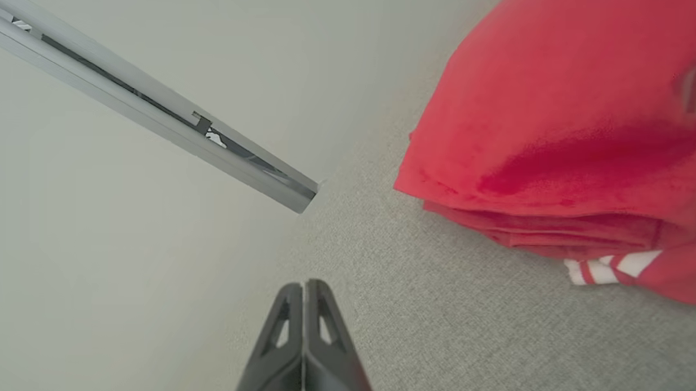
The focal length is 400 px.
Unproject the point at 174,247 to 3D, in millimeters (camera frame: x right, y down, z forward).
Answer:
(-346, 100, 759)

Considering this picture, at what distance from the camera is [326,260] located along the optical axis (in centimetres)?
35.8

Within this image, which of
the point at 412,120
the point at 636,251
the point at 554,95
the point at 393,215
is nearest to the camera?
the point at 636,251

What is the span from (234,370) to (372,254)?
204mm

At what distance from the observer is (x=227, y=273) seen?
0.81m

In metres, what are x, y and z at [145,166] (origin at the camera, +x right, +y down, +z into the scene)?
(-0.363, -0.054, 0.694)

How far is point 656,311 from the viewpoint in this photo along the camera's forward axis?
159 millimetres

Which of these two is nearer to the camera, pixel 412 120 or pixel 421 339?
pixel 421 339

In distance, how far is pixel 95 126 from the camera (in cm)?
65.1

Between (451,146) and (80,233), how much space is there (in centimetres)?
72.9

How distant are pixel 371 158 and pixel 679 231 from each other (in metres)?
0.28

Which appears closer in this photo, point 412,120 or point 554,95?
point 554,95

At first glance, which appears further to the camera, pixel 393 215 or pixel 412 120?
pixel 412 120

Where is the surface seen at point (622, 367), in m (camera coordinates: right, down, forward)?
(0.105, 0.066, 0.156)

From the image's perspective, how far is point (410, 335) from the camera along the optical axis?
0.778ft

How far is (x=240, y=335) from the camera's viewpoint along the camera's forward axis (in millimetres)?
418

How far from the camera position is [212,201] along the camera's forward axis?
0.75 m

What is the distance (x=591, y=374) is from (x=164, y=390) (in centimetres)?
97.9

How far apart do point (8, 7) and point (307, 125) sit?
1.579 ft

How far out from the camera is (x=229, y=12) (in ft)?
2.12

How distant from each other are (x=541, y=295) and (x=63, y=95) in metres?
0.73

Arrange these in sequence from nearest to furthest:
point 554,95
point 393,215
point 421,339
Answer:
point 554,95 → point 421,339 → point 393,215

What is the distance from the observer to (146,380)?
0.85 metres
